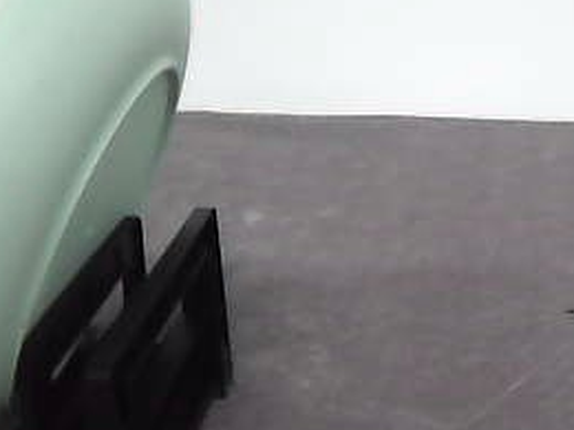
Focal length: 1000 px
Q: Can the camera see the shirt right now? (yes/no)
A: no
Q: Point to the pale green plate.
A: (3, 232)
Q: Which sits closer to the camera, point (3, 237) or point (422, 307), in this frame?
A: point (3, 237)
